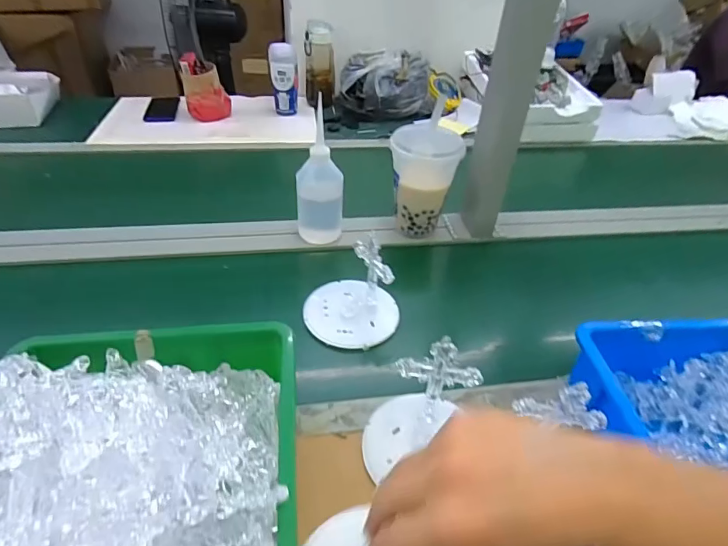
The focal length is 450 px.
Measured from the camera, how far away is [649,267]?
125.6 centimetres

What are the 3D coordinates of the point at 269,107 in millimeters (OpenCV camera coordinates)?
(-243, -428, 1165)

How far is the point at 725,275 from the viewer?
131.4 cm

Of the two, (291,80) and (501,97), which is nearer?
(501,97)

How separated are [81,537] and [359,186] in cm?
85.8

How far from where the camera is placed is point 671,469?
0.20 m

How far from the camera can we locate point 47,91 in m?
1.05

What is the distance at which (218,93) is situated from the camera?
1079 mm

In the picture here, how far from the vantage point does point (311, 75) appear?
1188 mm

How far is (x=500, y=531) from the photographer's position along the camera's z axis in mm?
190

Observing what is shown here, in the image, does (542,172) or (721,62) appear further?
(721,62)

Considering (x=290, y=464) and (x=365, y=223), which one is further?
(x=365, y=223)

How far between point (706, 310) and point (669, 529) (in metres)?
1.49

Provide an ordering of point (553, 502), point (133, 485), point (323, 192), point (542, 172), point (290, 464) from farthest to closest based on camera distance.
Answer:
1. point (542, 172)
2. point (323, 192)
3. point (290, 464)
4. point (133, 485)
5. point (553, 502)

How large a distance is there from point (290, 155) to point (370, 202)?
0.21 m

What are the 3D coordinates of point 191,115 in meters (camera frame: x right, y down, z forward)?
(-0.413, -0.378, 1.081)

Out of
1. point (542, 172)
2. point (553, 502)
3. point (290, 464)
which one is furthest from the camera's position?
point (542, 172)

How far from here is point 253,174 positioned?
0.99 m

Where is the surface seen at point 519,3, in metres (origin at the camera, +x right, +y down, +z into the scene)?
(0.201, -0.349, 0.585)

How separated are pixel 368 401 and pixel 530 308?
1087mm

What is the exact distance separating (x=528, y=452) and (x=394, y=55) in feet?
3.77

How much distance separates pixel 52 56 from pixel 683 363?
2.60m

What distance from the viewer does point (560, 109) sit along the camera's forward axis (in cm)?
109.8
